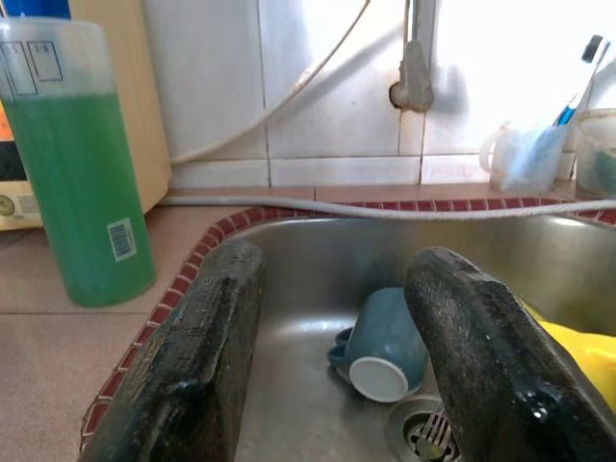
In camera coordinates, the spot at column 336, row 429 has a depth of 35.5 cm.
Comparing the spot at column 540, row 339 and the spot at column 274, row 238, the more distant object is the spot at column 274, row 238.
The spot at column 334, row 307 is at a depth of 44.9 cm.
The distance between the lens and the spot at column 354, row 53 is 42.8 cm.
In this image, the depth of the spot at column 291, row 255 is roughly 42.0 cm.
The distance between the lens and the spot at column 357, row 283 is 44.0 cm.
